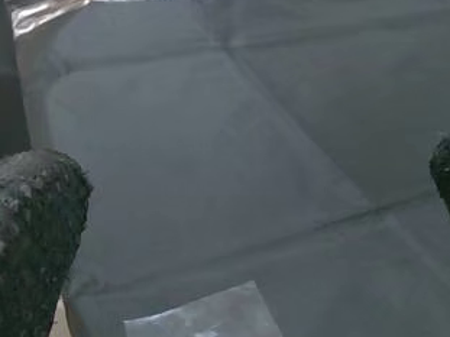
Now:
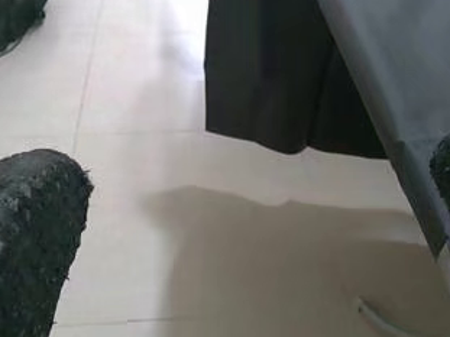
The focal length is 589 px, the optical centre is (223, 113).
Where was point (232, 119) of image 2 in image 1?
hidden
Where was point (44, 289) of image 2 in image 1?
on the gripper
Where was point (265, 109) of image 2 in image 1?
hidden
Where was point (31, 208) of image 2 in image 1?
on the gripper
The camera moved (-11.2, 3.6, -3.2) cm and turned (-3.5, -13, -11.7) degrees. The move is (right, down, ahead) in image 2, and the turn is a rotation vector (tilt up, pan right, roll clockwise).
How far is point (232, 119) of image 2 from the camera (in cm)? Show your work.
Same point in image 1: hidden, so can't triangulate
Estimated depth ≈ 106.8 cm
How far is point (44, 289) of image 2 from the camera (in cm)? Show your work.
Same point in image 1: it moves with the camera, so can't triangulate
Estimated depth ≈ 8.2 cm
